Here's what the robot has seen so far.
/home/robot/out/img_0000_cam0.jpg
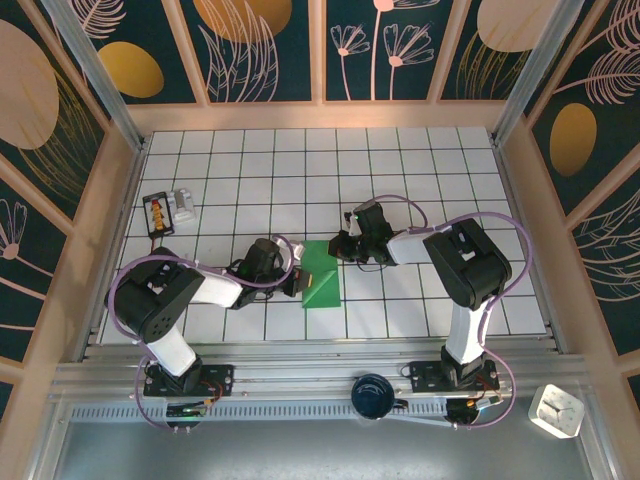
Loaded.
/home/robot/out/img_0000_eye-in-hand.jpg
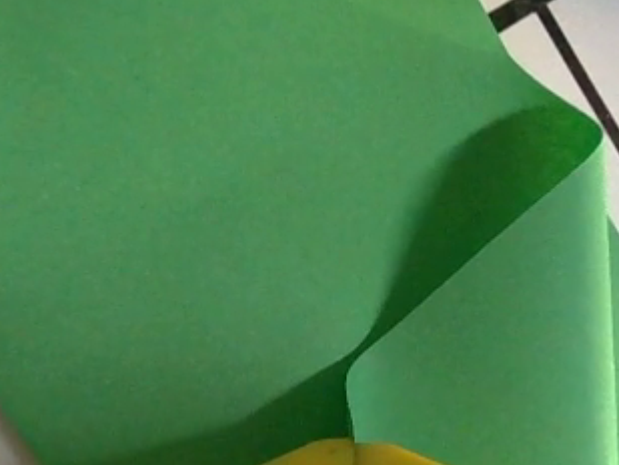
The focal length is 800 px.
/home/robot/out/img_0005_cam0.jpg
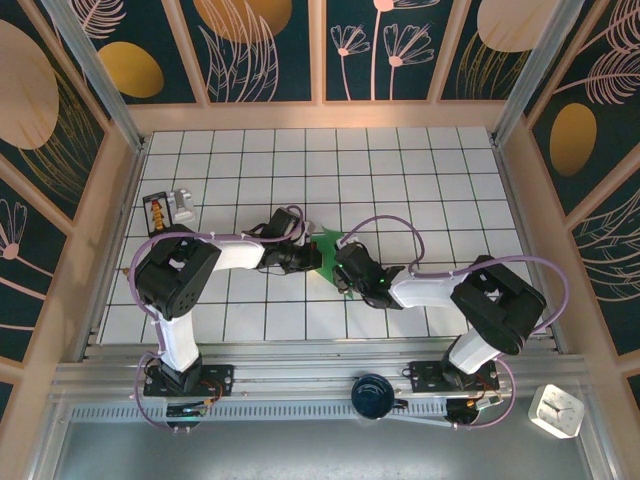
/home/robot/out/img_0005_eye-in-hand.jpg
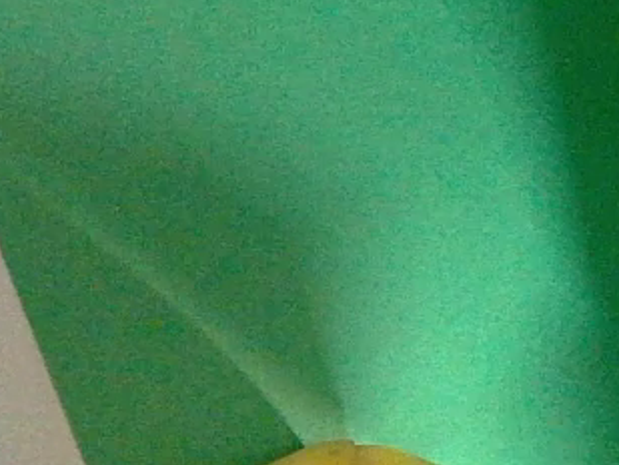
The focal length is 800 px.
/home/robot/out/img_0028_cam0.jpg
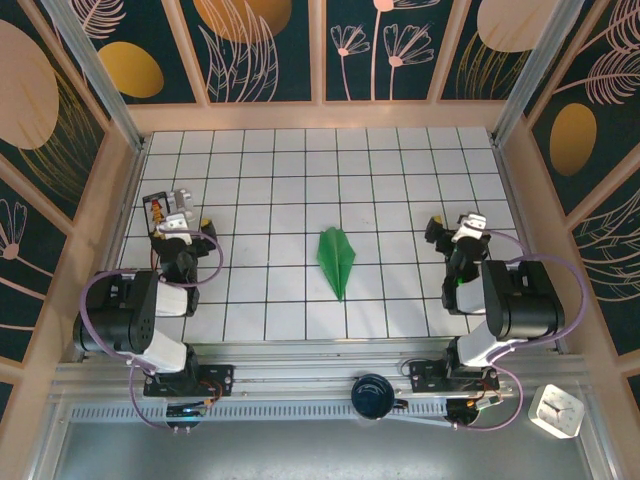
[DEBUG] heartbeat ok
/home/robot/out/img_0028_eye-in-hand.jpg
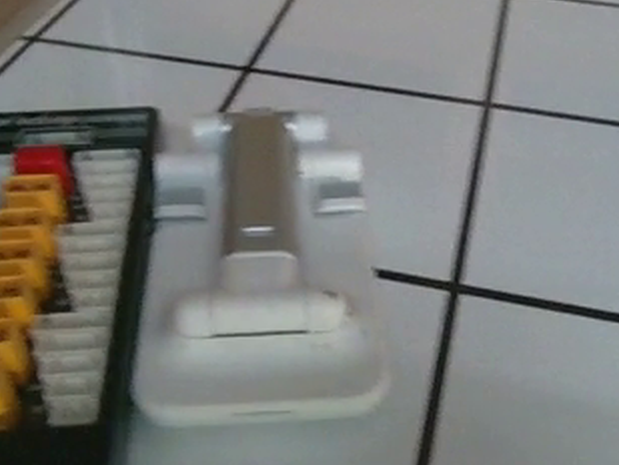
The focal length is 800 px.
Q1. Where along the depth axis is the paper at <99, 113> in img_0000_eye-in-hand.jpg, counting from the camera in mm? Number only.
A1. 96

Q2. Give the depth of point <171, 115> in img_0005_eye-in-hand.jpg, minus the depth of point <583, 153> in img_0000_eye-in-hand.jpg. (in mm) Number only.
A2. -50

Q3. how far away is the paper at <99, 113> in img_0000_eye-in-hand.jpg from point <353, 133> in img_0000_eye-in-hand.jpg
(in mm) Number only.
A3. 36

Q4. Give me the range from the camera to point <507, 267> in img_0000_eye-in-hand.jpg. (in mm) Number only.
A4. 110

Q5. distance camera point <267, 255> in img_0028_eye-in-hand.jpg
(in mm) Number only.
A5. 223

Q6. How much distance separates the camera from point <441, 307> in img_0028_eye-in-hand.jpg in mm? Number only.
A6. 237

